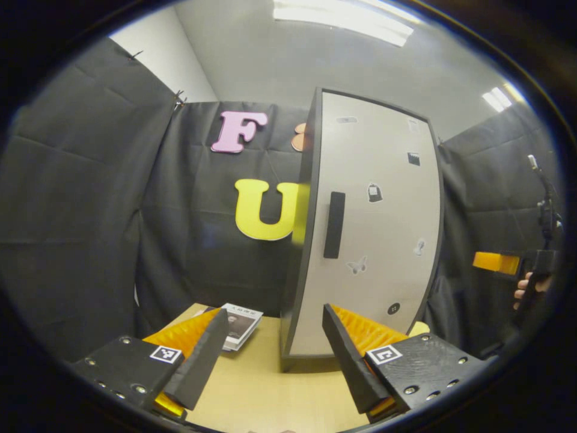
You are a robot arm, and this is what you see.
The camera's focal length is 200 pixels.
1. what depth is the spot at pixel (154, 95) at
834 millimeters
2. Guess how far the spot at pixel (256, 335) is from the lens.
730 millimeters
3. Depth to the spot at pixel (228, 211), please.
1021 millimeters
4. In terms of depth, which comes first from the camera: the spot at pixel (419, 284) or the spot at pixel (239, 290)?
The spot at pixel (419, 284)
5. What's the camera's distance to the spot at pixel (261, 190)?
1053 millimeters
